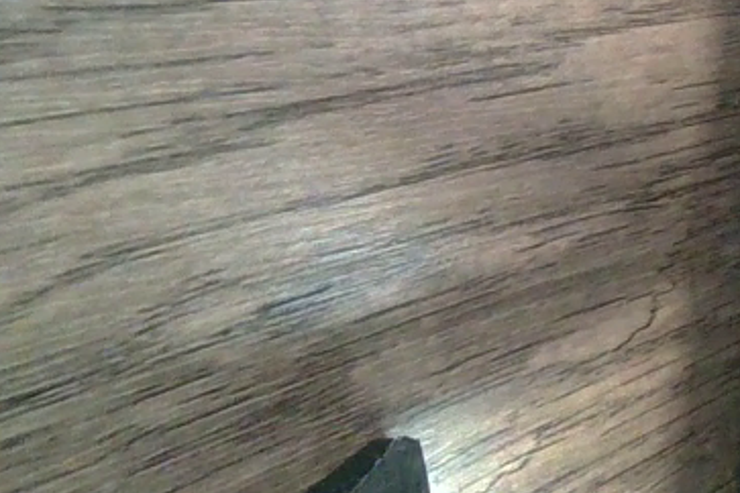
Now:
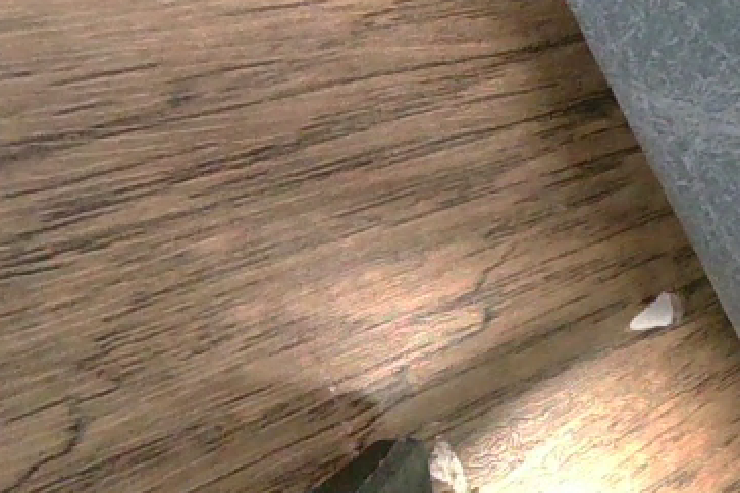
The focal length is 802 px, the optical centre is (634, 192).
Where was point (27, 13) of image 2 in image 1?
[670, 43]
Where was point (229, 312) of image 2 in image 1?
[725, 248]
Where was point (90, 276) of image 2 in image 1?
[672, 214]
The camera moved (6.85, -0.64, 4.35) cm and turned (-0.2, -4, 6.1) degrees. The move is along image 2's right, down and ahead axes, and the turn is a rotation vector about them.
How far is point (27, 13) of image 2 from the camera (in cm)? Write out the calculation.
In image 1: (670, 43)
Lens distortion: too large to triangulate
Depth: about 7.5 cm
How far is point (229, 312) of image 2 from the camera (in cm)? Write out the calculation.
In image 1: (725, 248)
Lens distortion: small
Corrected for the turn = (725, 248) rotated by (0.2, 4, -6.1) degrees = (787, 233)
Disparity in x = 787 - 229 = 558 px
Pixels from centre = 787 - 634 = 153 px
Depth = (focal length * move right - pixels from centre * move ahead) / disparity = (802 * 6.85 - 153 * 4.35) / 558 = (5493.7 - 665.55) / 558 = 4828.15 / 558 = 8.7 cm
